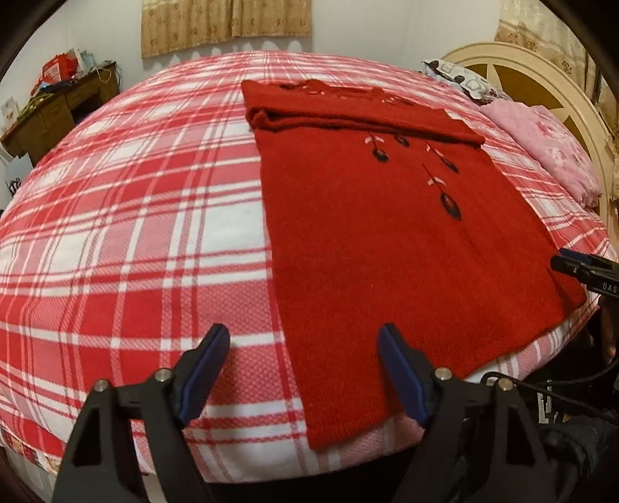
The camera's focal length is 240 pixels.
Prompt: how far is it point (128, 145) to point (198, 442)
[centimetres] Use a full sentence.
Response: Measured point to point, point (128, 145) and point (198, 442) are 35.1 cm apart.

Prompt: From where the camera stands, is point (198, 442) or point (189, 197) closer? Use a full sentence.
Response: Of point (189, 197) and point (198, 442), the one nearer the lens is point (198, 442).

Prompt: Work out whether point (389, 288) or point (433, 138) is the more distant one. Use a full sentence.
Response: Of point (389, 288) and point (433, 138), the one sitting further away is point (433, 138).

